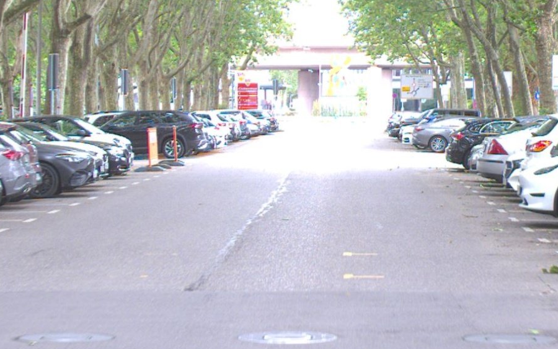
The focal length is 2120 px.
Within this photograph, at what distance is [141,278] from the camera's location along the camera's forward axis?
65.5 feet

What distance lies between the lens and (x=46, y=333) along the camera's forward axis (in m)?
15.2

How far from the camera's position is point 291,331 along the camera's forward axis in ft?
49.4

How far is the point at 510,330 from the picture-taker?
15209 mm

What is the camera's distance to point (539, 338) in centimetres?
1469

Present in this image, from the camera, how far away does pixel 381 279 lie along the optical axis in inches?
778

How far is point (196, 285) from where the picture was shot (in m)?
19.1

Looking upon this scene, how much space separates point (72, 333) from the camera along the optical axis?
14929 mm

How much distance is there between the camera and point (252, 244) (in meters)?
24.8
